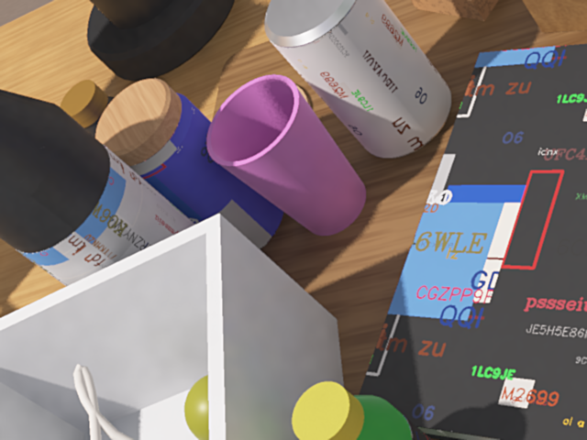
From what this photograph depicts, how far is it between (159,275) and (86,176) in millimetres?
67

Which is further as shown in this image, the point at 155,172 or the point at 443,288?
the point at 155,172

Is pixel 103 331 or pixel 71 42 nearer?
pixel 103 331

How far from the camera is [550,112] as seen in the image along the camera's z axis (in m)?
0.659

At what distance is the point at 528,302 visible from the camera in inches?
23.51

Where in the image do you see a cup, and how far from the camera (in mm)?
(292,160), 666 mm

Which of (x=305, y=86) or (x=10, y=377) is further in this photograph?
(x=305, y=86)

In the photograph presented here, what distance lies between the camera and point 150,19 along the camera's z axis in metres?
0.924

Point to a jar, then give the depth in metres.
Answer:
(182, 159), 0.686 metres

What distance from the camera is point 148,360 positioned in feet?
2.271

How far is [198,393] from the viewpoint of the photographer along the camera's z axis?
25.65 inches

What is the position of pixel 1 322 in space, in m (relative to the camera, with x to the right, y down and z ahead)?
(-0.168, 0.059, 0.663)

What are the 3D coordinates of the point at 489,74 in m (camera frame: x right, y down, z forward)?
(0.119, -0.088, 0.703)

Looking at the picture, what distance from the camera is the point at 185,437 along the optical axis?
69.9 cm

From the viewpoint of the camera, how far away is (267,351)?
591 millimetres

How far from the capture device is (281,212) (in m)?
0.752

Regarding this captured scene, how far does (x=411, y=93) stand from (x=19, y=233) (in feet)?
0.803

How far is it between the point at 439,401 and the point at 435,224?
11.3 centimetres

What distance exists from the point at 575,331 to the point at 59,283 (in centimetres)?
42.9
